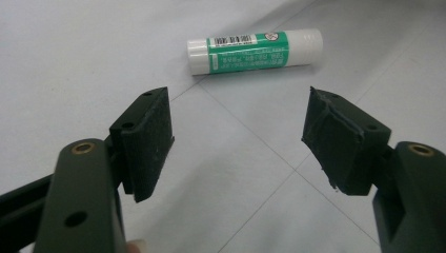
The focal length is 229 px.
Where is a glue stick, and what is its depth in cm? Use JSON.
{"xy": [255, 49], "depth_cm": 15.8}
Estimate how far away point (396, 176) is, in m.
0.063
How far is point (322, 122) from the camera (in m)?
0.088
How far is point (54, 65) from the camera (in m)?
0.178
